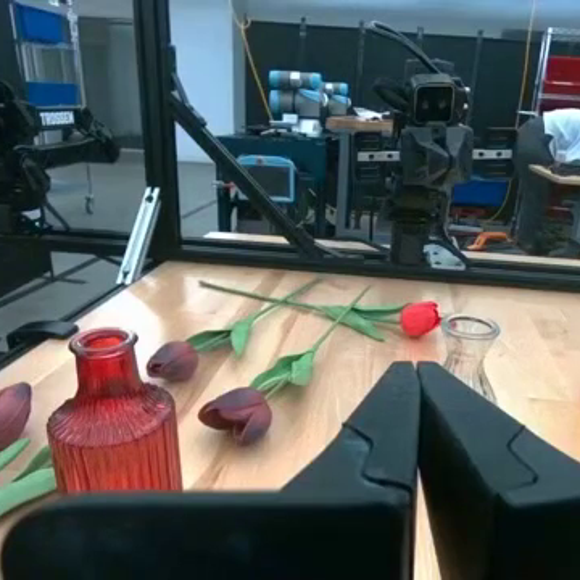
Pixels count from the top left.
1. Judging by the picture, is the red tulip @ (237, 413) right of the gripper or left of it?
Left.
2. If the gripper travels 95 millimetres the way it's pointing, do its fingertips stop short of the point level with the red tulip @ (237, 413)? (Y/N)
Y.
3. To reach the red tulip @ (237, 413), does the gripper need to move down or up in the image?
Down.
